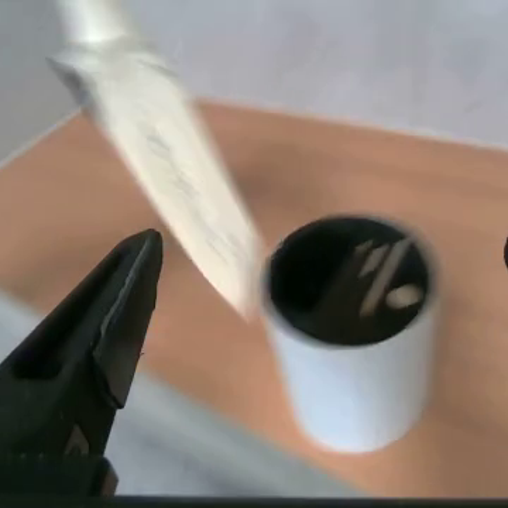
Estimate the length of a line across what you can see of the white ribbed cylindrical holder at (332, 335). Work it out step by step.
Physical span ≈ 12.8 cm
Endpoints: (271, 339), (433, 330)
Span in the image = √((433 − 271)² + (339 − 330)²) = 162 px
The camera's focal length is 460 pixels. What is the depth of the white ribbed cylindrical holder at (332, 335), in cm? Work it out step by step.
Depth = focal length × physical span / span in the image = 460 × 12.8 / 162 = 36.3 cm
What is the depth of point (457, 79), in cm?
71.2
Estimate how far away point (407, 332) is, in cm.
34.8
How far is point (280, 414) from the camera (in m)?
0.526
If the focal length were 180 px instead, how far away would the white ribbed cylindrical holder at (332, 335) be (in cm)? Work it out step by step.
Depth = focal length × physical span / span in the image = 180 × 12.8 / 162 = 14.2 cm
